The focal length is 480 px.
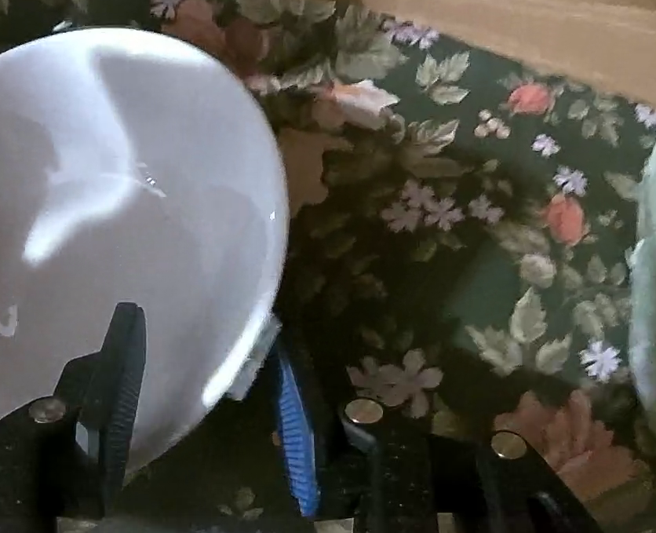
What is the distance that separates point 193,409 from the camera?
98mm

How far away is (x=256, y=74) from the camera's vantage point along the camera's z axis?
0.19m

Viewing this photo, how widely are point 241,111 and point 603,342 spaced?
0.450 feet

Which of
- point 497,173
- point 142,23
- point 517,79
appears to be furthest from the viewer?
point 517,79

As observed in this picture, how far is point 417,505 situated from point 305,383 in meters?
0.04

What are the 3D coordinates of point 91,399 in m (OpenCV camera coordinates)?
(-0.040, 0.025, 0.077)

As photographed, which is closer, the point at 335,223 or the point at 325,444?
the point at 325,444

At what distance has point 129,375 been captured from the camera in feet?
0.29

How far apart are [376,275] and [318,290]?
19 mm

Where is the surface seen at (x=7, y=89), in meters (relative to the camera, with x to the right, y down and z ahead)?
(-0.109, -0.061, 0.133)

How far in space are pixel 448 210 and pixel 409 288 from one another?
3.5 centimetres

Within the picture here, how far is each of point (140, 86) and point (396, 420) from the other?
0.408 feet

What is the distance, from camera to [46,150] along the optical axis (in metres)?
0.15

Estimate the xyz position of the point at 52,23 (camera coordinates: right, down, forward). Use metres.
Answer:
(-0.098, -0.090, 0.142)

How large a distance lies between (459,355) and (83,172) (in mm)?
143

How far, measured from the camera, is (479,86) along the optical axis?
0.20 m

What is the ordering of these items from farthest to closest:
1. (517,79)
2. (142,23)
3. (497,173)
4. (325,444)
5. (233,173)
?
1. (517,79)
2. (497,173)
3. (142,23)
4. (233,173)
5. (325,444)

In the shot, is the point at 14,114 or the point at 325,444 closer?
the point at 325,444

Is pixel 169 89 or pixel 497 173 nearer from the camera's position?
pixel 169 89

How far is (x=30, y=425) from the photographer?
0.07m

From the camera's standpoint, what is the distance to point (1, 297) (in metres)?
0.14

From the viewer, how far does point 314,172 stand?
170mm

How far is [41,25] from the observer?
0.14 m
